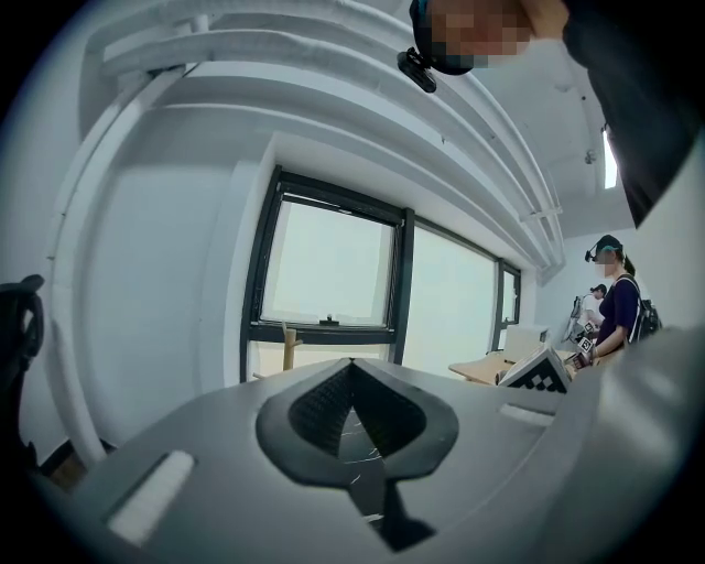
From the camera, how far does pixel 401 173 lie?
31.59 inches

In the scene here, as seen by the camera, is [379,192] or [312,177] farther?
[379,192]

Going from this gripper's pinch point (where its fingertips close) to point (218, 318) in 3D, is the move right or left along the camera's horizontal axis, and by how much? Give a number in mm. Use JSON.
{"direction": "left", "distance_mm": 455}

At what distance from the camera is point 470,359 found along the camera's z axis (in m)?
1.522

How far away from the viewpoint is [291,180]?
873mm

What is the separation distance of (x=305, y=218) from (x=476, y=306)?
1897mm

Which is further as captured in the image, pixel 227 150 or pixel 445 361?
pixel 445 361

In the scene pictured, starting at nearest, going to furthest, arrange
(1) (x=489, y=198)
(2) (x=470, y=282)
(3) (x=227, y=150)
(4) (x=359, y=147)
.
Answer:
(3) (x=227, y=150) → (4) (x=359, y=147) → (1) (x=489, y=198) → (2) (x=470, y=282)

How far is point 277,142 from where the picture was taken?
62.6 centimetres

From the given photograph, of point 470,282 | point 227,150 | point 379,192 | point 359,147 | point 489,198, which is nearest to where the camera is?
point 227,150

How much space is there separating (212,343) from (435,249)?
1.559m

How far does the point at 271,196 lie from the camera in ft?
2.586

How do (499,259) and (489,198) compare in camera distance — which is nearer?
(489,198)

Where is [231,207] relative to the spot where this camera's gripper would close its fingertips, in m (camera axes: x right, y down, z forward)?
(-0.436, -0.303, 0.380)

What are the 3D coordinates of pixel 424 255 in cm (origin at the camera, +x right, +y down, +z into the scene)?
(59.0, -18.2, 127.0)

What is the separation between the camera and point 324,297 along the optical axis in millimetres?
992

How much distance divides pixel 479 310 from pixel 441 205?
53.11 inches

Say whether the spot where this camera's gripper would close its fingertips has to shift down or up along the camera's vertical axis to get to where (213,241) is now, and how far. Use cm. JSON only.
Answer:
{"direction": "up", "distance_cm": 17.6}

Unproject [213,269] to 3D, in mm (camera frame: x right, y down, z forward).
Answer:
(-466, -27, 462)

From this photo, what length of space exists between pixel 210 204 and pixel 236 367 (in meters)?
0.705

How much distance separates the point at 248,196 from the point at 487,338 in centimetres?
263.8

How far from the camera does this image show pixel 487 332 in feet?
5.513

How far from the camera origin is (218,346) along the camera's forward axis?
1.480 feet

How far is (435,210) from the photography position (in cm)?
109.5

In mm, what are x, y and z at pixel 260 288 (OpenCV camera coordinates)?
(-464, 54, 779)

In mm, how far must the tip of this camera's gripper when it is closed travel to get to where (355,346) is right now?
989

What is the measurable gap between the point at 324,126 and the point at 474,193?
122.3 cm
